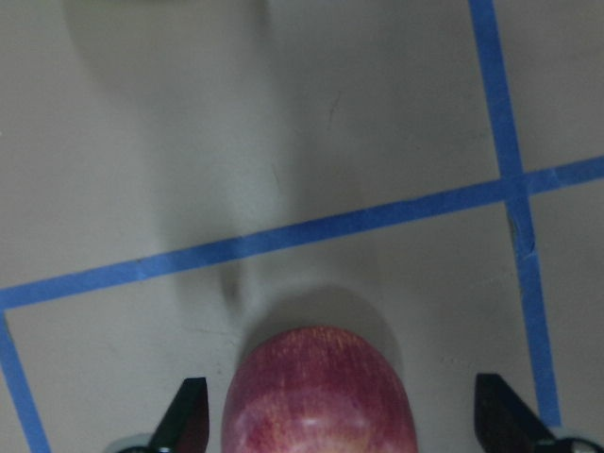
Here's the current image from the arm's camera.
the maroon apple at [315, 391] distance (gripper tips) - 18 mm
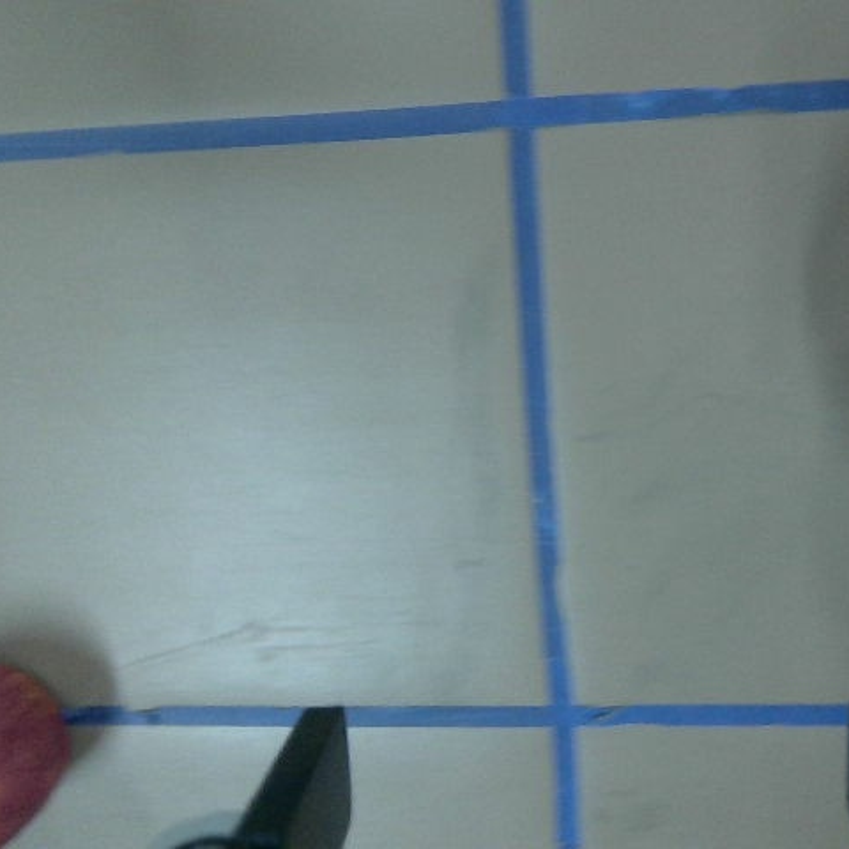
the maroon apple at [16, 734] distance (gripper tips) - 292 mm
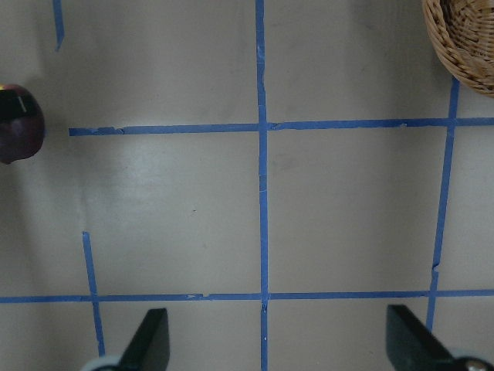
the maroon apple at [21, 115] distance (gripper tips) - 362 mm
